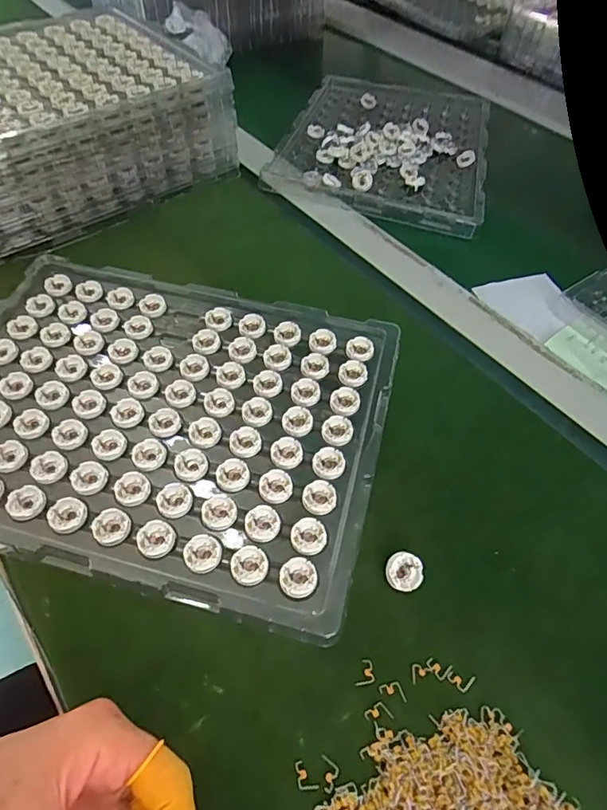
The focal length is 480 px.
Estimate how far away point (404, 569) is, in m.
0.297
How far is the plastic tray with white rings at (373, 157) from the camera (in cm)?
63.5
